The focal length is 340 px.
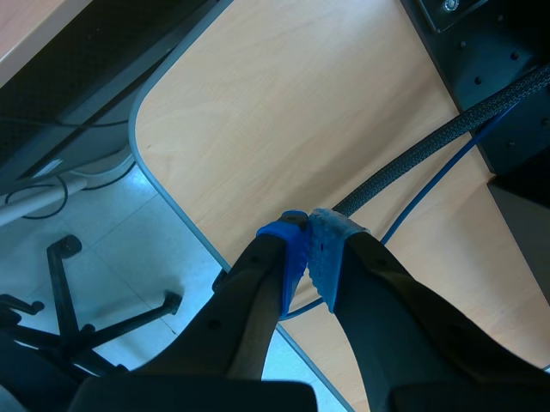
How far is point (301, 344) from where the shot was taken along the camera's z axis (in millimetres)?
342

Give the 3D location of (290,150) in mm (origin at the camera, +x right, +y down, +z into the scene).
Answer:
(11, -52, 283)

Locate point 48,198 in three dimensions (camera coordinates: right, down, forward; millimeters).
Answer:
(-584, -35, 852)

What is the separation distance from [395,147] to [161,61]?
371 millimetres

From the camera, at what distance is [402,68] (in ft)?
0.869

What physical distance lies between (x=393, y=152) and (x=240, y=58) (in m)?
0.146

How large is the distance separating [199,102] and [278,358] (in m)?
1.075

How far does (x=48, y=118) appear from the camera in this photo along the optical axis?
426 millimetres

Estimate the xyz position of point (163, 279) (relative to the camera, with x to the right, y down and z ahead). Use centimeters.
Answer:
(-37.8, 22.3, 111.8)

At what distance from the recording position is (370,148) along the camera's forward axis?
28.4 centimetres

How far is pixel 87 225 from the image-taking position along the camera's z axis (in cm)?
106.1

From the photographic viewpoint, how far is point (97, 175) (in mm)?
969

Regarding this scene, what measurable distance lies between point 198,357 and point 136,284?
1.177 m

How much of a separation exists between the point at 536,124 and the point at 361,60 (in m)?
0.153

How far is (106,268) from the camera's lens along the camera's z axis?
1.107m

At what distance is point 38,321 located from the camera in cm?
117.5

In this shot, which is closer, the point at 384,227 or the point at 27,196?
the point at 384,227

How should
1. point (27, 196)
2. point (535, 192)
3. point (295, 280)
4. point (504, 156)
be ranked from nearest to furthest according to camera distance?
point (295, 280), point (535, 192), point (504, 156), point (27, 196)

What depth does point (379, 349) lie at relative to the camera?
8.6 centimetres

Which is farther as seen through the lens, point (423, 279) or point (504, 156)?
point (423, 279)

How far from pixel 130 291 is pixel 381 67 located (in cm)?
110.9

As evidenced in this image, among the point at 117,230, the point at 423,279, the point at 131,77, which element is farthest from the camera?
the point at 117,230

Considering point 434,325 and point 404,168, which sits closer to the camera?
point 434,325
